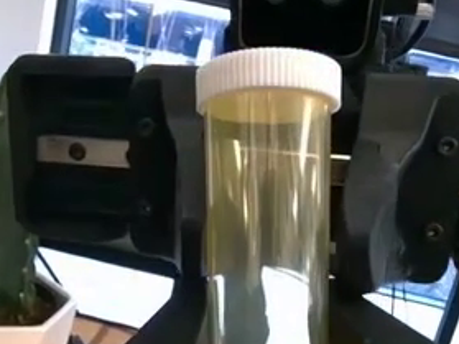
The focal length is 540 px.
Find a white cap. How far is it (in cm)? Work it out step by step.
Pixel: (257, 68)
Endpoints: (196, 80), (341, 80)
Size in the image = 341 - 196 = 145 px
Real size: about 2.7 cm
Distance = focal length * real size / size in the image = 540 * 2.7 / 145 = 10.1 cm
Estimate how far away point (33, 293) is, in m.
0.522
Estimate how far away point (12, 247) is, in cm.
47.4
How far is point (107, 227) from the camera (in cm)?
19.7
